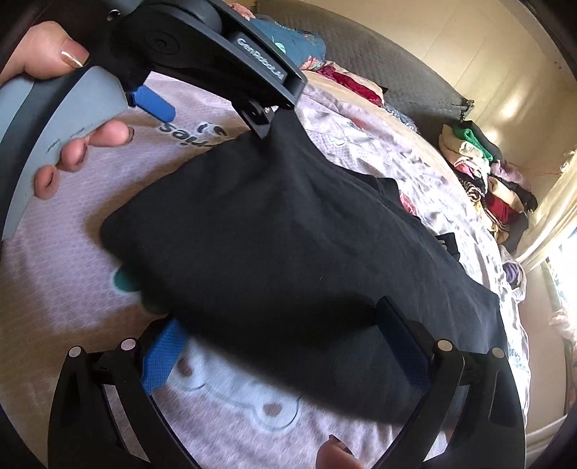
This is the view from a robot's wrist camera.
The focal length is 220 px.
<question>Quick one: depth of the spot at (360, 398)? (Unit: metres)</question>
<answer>Looks like 0.086 m.</answer>
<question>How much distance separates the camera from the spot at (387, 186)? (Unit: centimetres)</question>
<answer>The spot at (387, 186) sits about 23.0 cm away.</answer>
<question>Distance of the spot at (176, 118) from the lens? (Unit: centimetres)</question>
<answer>Estimated at 18.2 cm.</answer>
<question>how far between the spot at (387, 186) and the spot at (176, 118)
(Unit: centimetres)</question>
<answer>Somewhere around 24.1 cm.</answer>
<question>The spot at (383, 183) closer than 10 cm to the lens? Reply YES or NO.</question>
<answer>NO.</answer>
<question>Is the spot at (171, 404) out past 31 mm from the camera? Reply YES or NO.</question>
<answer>YES.</answer>
